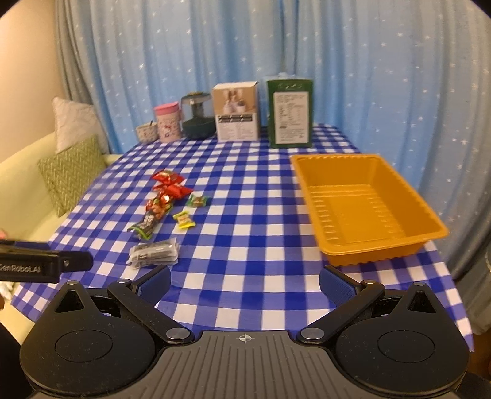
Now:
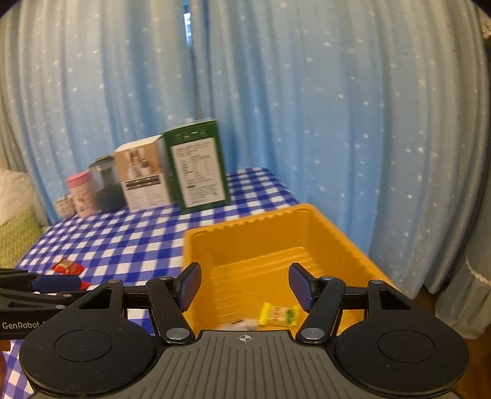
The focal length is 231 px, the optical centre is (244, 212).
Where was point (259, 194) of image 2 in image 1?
[333, 144]
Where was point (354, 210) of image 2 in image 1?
hidden
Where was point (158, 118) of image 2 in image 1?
[241, 67]
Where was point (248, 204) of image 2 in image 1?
[325, 150]
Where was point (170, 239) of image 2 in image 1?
[266, 164]
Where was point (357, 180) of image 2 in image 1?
[408, 154]
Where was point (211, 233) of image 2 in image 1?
[310, 160]
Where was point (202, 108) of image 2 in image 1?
[286, 66]
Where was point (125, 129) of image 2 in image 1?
[209, 72]
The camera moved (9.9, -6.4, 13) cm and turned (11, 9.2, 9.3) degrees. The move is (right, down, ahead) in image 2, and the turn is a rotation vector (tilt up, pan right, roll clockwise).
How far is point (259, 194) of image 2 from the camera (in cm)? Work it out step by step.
Same point in image 1: (333, 144)
Lens distortion: too large to triangulate
Depth ≈ 58.2 cm
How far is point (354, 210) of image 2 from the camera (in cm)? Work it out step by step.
Same point in image 1: hidden, so can't triangulate
Depth ≈ 89.5 cm
